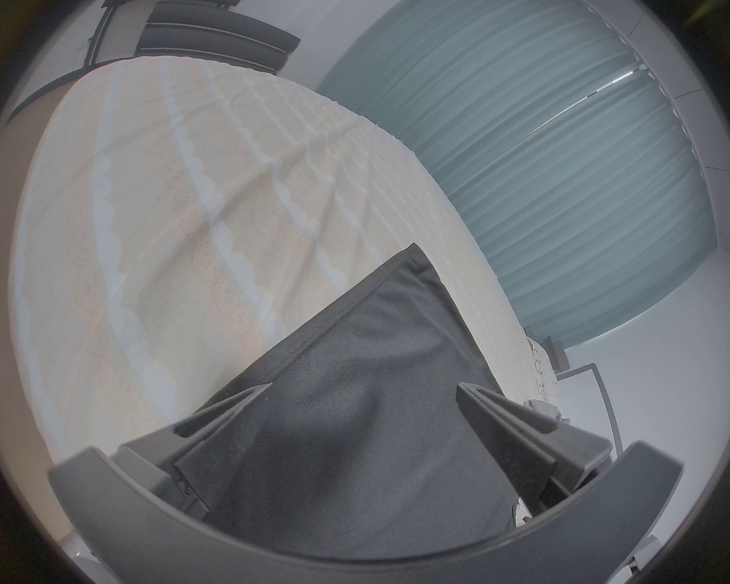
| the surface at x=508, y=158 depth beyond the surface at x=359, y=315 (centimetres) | 81.2 |
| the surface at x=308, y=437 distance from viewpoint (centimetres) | 9.8 |
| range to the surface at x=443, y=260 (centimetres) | 41.1 |
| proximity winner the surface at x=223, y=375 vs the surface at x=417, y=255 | surface at x=223, y=375 |
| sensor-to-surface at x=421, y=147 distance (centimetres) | 124.5 |
